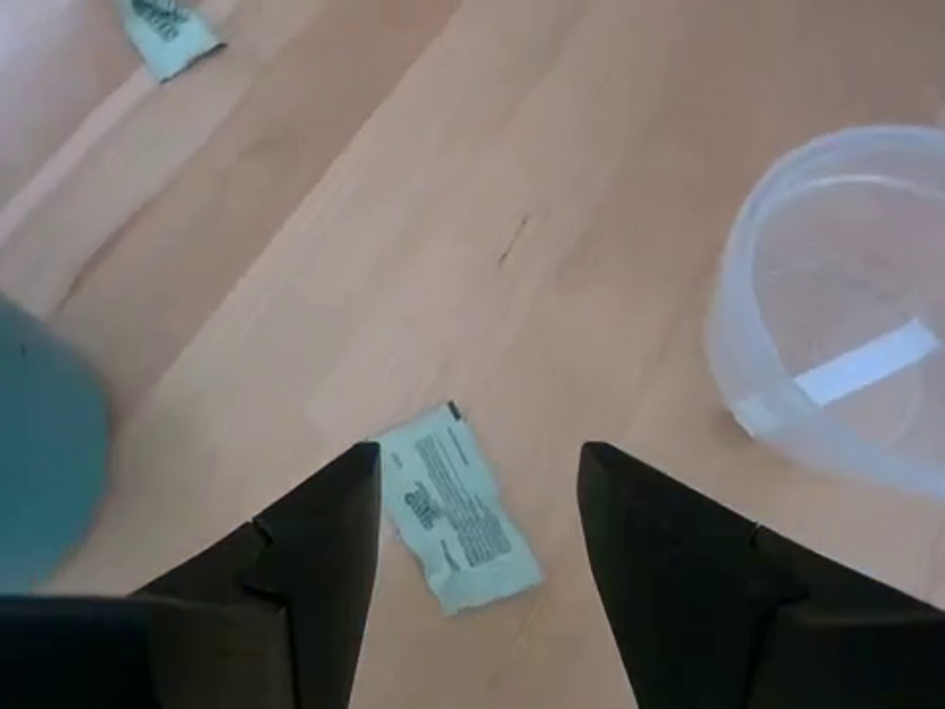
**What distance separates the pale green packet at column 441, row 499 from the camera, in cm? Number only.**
20.5

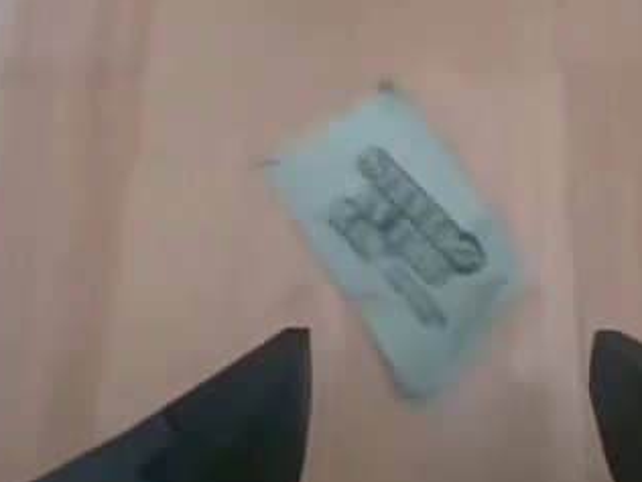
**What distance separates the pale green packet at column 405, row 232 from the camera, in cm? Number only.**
13.7

